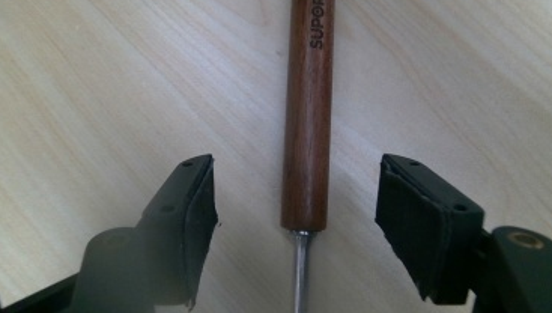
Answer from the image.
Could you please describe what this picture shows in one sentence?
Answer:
A utensil or tool with a dark-brown wooden handle and a thin metal shank lies on a pale wood-grain surface between two black gripper fingers.
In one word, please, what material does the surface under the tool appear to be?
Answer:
Wood
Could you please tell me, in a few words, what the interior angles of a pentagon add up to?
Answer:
540 degrees in total
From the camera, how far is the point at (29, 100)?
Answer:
About 14.0 cm.
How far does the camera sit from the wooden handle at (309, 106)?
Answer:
About 12.1 cm.
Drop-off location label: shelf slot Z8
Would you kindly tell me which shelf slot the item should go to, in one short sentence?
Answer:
The item should go to shelf slot Z8.
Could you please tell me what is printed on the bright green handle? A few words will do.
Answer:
The handle is brown; letters reading "SUPOR".
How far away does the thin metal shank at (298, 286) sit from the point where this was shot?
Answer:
About 12.5 cm.
